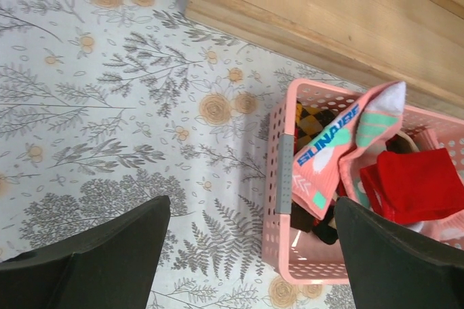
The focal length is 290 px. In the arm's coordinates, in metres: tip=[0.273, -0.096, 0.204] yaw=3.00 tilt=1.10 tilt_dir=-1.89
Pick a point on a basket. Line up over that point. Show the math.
Basket: at (306, 260)
Going straight down, the gripper lands at: (194, 214)
Error right in the image: about 0.139 m
Error up in the image: about -0.054 m
Image right, in the arm's axes = (cos(yaw), sin(yaw)) = (cos(3.00), sin(3.00)) = (-0.990, 0.141)
Image up, in the arm's axes = (-sin(yaw), cos(yaw)) = (-0.141, -0.990)
Move = error right * image right + error up * image up = 0.139 * (-0.990, 0.141) + (-0.054) * (-0.141, -0.990) = (-0.130, 0.073) m
New position = tip + move = (0.273, -0.096) + (-0.130, 0.073) = (0.143, -0.023) m
Distance to move = sqrt((-0.130)^2 + 0.073^2) = 0.149 m
Lined up before moving (within 0.02 m)? 0.149 >= 0.02, so no
